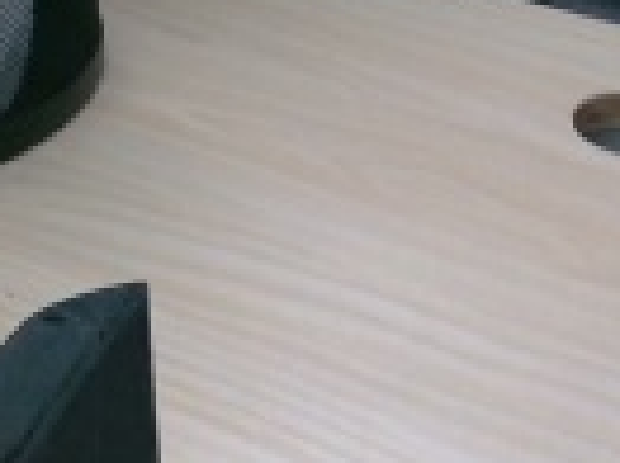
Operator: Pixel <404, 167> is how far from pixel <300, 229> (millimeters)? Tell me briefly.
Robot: Measured in 3D, the distance from pixel <300, 229> to pixel <404, 167> is 57 millimeters.
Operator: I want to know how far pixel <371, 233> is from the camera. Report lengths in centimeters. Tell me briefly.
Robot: Pixel <371, 233> is at a depth of 39.2 centimeters.
